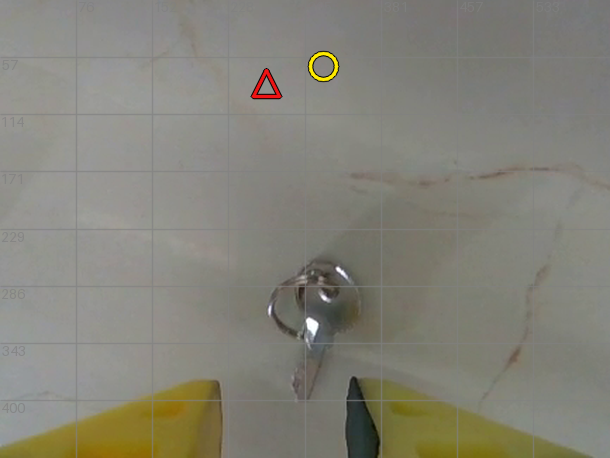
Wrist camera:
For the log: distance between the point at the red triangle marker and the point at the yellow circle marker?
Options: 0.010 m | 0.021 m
0.010 m
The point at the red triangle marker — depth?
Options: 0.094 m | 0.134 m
0.094 m
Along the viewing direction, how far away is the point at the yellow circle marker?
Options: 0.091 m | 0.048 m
0.091 m
